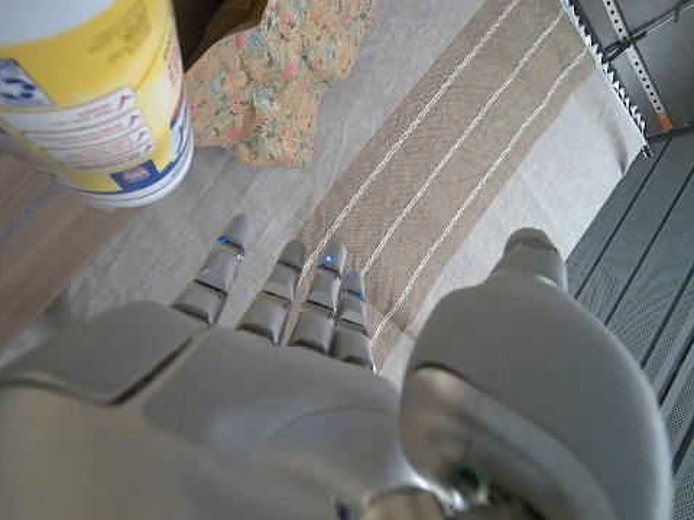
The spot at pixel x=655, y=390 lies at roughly 113.2 cm from the camera.
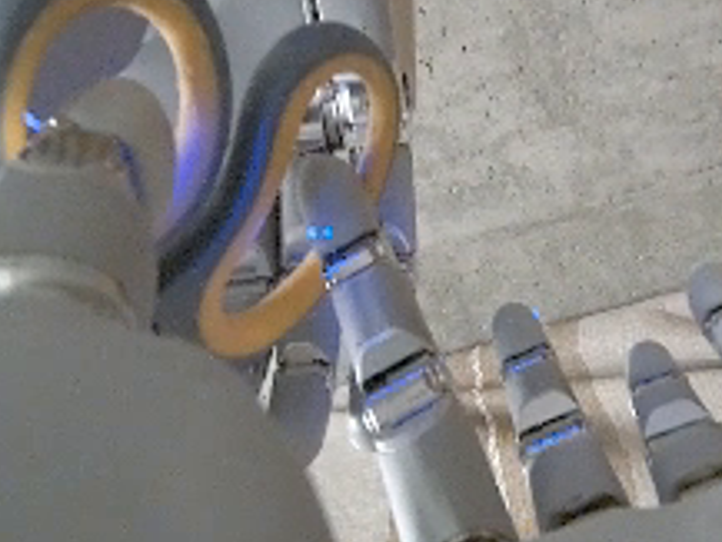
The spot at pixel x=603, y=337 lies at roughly 95.1 cm from the camera.
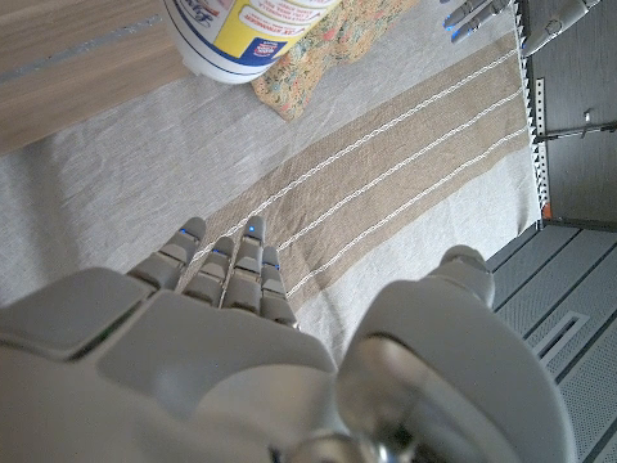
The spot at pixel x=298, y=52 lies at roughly 47.6 cm from the camera.
